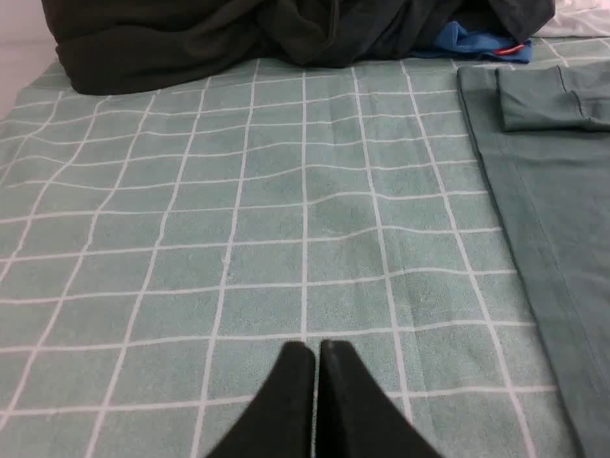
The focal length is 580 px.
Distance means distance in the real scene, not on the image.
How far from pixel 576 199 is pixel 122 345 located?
0.935 ft

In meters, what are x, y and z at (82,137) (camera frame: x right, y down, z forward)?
(-0.191, -0.079, 0.505)

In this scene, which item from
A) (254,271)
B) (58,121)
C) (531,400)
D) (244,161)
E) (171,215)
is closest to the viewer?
(531,400)

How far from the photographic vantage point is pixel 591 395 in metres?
0.26

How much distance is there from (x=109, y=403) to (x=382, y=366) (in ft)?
0.43

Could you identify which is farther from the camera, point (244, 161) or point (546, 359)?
point (244, 161)

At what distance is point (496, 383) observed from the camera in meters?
0.27

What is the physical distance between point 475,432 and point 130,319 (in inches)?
7.36

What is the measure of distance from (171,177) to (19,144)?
16.1 centimetres

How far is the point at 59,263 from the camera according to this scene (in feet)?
1.20

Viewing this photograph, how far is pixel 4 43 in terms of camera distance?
727mm

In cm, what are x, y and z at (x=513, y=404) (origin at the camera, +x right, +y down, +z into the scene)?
(9.1, 7.7, 25.7)

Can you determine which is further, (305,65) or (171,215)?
(305,65)

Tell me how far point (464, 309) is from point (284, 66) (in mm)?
366

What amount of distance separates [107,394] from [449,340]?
0.553ft

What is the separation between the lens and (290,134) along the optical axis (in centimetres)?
47.5

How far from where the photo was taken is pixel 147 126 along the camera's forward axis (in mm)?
509

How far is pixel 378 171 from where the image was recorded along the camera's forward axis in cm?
41.8

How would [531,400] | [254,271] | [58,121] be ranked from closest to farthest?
1. [531,400]
2. [254,271]
3. [58,121]

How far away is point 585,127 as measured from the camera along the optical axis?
0.43 meters

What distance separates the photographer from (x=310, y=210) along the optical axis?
1.274ft

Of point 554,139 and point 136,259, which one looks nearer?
point 136,259

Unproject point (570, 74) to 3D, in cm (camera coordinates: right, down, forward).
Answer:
(22.4, -13.0, 49.8)
